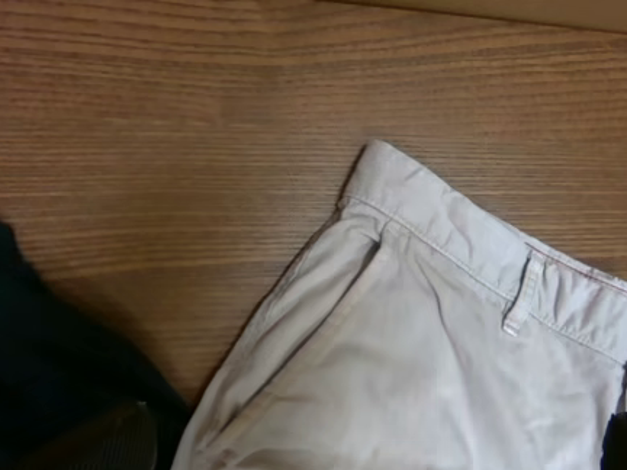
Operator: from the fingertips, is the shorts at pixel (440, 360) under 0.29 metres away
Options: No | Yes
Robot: Yes
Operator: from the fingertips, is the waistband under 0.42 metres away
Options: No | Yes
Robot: Yes
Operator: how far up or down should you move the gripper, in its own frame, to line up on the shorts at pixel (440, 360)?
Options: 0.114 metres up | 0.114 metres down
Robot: 0.114 metres down
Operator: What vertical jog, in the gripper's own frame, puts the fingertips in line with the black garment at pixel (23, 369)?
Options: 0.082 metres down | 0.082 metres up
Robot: 0.082 metres down
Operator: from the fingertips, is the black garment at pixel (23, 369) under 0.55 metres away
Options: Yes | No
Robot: Yes
